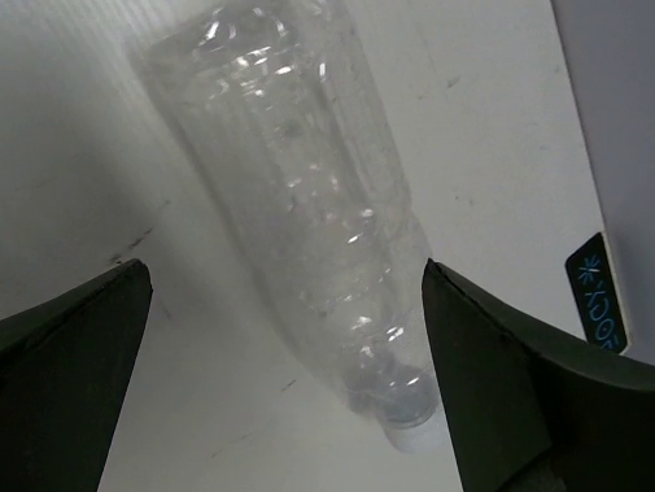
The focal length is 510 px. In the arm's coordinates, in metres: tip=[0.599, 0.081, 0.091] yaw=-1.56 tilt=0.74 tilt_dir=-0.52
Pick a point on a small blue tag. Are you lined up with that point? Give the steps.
Small blue tag: pixel (595, 290)
Where the gripper would land if lowered vertically: (223, 214)
Gap right in the image ≈ 0.241 m
Gap up in the image ≈ -0.077 m
Image right, in the arm's axes = (cos(yaw), sin(yaw)) = (cos(-1.56), sin(-1.56)) = (0.011, -1.000)
Image up, in the arm's axes = (-sin(yaw), cos(yaw)) = (1.000, 0.011)
Move = gap right × image right + gap up × image up = 0.241 × (0.011, -1.000) + (-0.077) × (1.000, 0.011) = (-0.074, -0.242) m
New position = tip + move = (0.599, 0.081) + (-0.074, -0.242) = (0.525, -0.161) m
Length of the move = √((-0.074)² + (-0.242)²) = 0.253 m
Lined up (within 0.02 m)? 0.253 ≥ 0.02, so no
